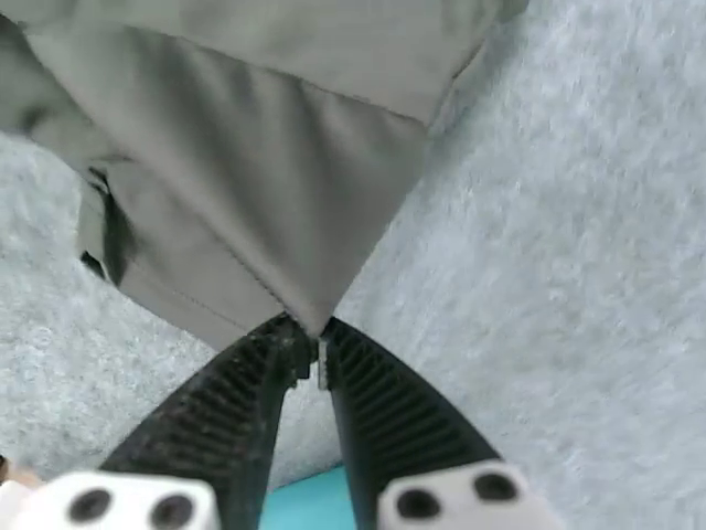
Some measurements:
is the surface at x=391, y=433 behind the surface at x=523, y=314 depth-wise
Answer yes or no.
No.
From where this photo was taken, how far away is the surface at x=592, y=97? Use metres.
0.243 metres.
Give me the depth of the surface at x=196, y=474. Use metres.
0.080 metres.
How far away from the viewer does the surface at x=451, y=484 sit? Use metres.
0.077 metres.
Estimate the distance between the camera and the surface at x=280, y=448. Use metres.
0.276 metres.
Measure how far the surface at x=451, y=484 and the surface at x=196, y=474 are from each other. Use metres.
0.040 metres.
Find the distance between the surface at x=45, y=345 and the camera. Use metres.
0.238 metres.
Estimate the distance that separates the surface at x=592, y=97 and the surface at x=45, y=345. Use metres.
0.288 metres.
